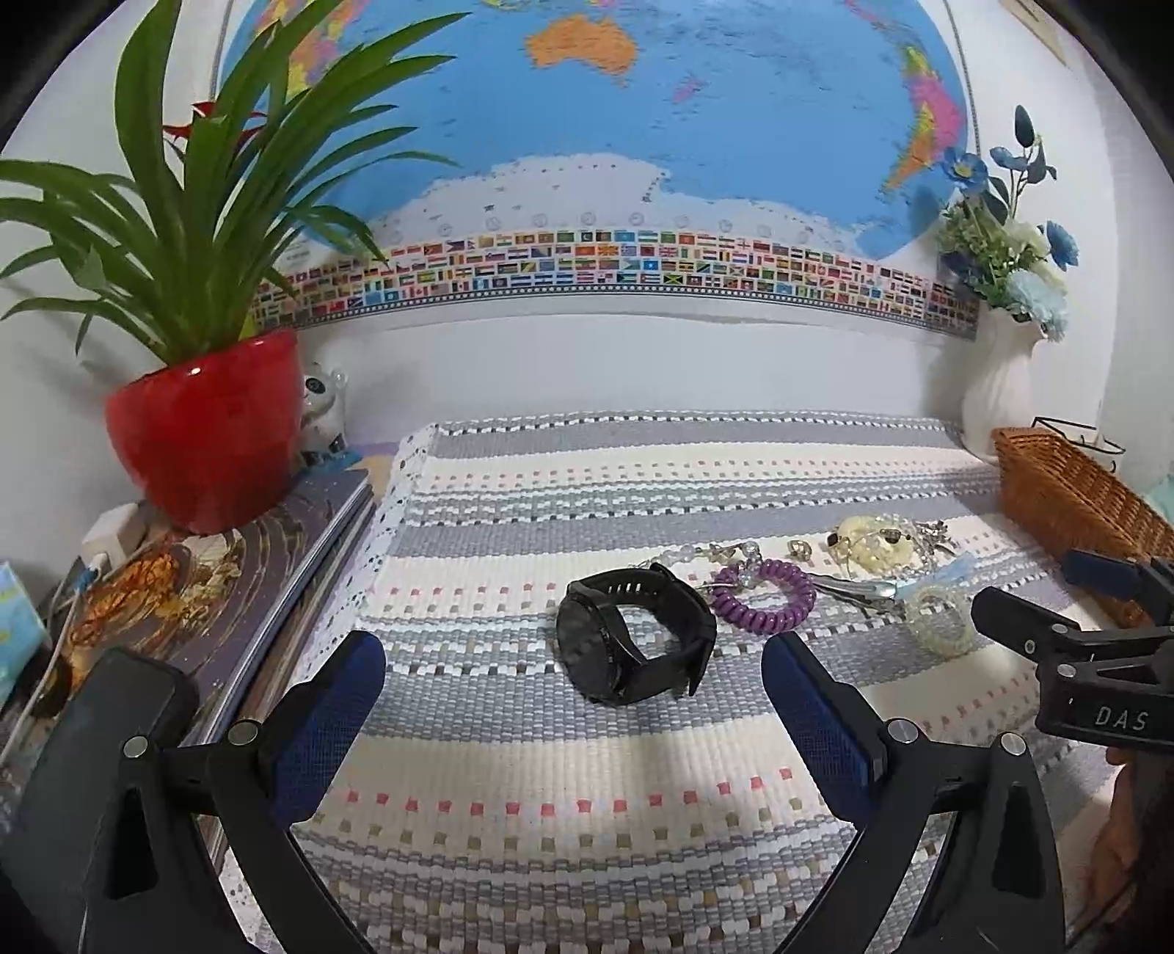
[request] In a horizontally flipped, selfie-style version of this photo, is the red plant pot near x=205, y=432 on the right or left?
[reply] right
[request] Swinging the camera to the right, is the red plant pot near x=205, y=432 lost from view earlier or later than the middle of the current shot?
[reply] earlier
